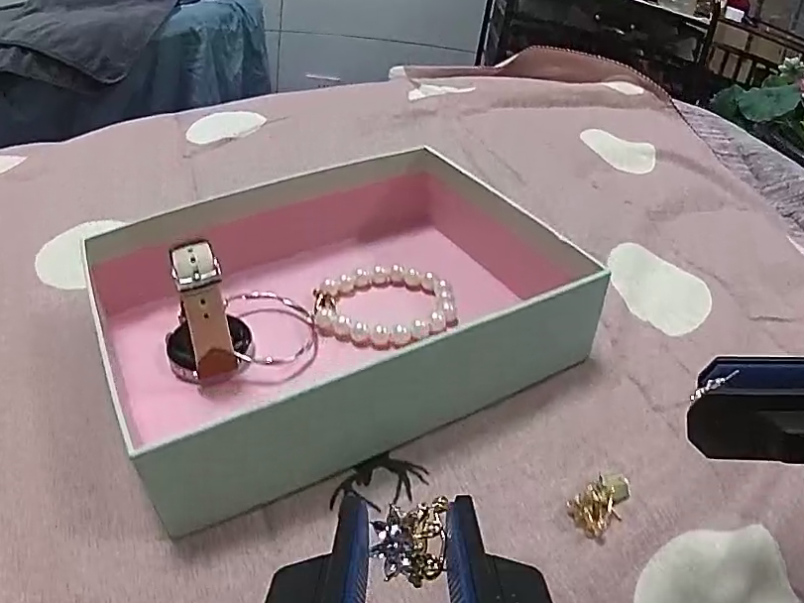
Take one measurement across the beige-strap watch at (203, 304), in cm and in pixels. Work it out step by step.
Real size ≈ 5.9 cm
Opposite edges: (189, 242), (220, 379)
Size in the image = √((220 − 189)² + (379 − 242)²) = 140 px
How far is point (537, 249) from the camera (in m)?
0.279
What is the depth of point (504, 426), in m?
0.243
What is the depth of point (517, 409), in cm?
25.1
